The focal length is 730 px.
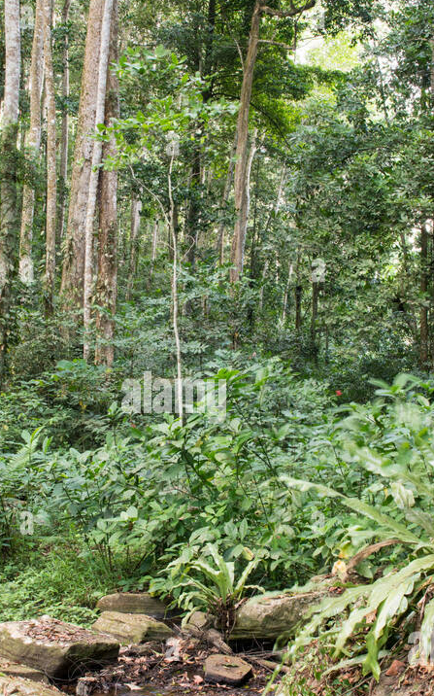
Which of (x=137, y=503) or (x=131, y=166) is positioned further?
(x=131, y=166)

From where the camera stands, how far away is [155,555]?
21.7 ft

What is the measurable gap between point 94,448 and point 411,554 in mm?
7355

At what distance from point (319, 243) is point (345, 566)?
14403 mm

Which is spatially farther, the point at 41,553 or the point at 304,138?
the point at 304,138

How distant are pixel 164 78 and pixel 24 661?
7.41m

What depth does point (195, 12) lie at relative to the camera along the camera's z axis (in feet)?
72.9

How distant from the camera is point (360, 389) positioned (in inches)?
641

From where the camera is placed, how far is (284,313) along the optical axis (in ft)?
85.8

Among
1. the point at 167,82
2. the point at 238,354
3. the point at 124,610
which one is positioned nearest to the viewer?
the point at 124,610

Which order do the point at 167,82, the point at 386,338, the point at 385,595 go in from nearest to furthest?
the point at 385,595 → the point at 167,82 → the point at 386,338

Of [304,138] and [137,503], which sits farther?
[304,138]

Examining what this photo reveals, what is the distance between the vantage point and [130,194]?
20.7 metres

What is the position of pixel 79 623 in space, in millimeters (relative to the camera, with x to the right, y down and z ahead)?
(-1122, 2243, 5645)

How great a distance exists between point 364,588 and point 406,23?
1525cm

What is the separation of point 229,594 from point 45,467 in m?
2.60

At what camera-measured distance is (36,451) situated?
8.13 meters

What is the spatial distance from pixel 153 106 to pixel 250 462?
4563 millimetres

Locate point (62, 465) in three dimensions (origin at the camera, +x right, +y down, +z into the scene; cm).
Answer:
(-154, 117, 707)

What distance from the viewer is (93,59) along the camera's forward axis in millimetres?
13006

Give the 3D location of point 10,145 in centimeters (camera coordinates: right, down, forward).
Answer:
(-325, -312, 1169)

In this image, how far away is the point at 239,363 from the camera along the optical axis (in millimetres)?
11719

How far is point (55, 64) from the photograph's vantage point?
3007 centimetres
